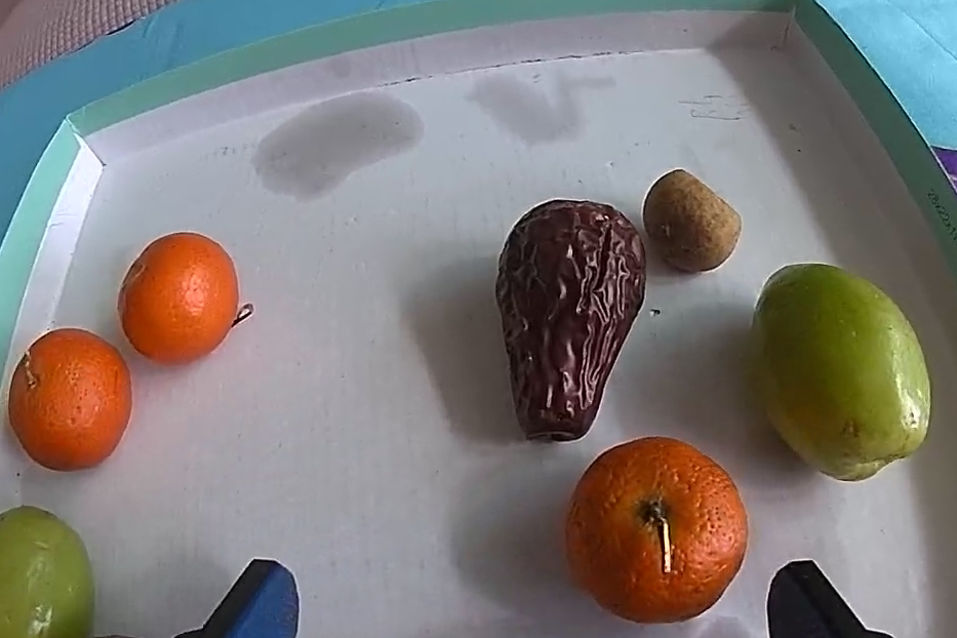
To give the small tan fruit at (693, 225) more sideways clearance from the green fruit at (841, 372), which way should the small tan fruit at (693, 225) be slid in the image, left or right?
left

If you slide a sheet of paper down over the printed photo from its top edge, which of the green fruit at (841, 372) or the small tan fruit at (693, 225) gets hidden first?
the small tan fruit

Which direction, left or right, would you tug the small tan fruit at (693, 225) to get it farther from the middle of the image?
right

